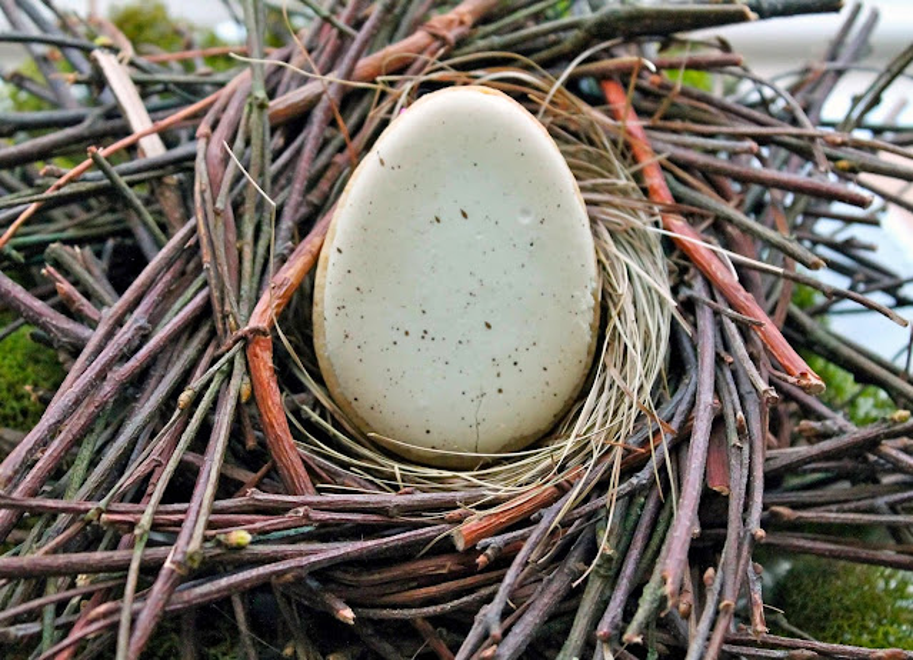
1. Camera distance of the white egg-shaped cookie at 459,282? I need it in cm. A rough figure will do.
That's 27 cm.
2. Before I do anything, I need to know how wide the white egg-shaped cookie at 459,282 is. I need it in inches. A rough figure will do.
The white egg-shaped cookie at 459,282: about 2 in.
